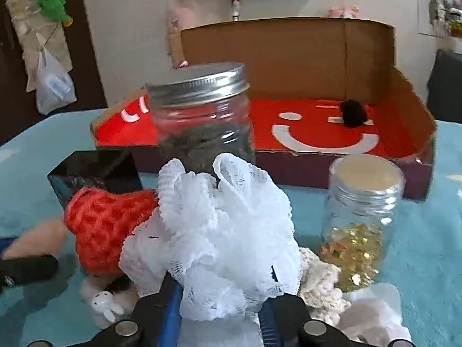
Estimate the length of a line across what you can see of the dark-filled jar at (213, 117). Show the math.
True span ≈ 5.3 cm
Edges: (153, 123), (249, 115)
Apparent span = sqrt((249 - 153)^2 + (123 - 115)^2) = 96 px
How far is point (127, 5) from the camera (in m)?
1.337
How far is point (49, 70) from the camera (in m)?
1.183
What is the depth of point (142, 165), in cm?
32.0
